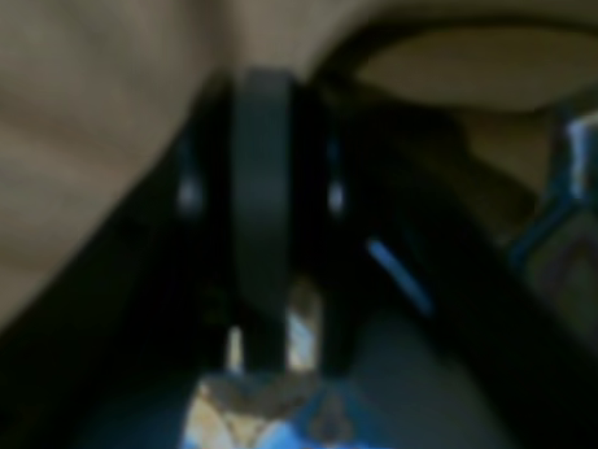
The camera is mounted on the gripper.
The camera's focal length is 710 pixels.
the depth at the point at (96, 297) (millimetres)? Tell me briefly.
Along the camera's viewing axis, the point at (96, 297) is 73mm out.
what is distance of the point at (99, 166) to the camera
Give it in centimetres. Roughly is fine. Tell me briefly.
Seen from the camera, the point at (99, 166) lies at a depth of 16cm.
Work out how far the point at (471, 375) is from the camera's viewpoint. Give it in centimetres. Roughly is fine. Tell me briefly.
The z-distance from the camera to the point at (471, 375) is 6cm.
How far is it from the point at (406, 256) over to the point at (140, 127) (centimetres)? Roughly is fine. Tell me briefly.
The distance from the point at (406, 256) to the point at (140, 127) is 9cm.
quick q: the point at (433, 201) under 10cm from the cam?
Yes
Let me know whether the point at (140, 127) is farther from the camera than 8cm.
Yes
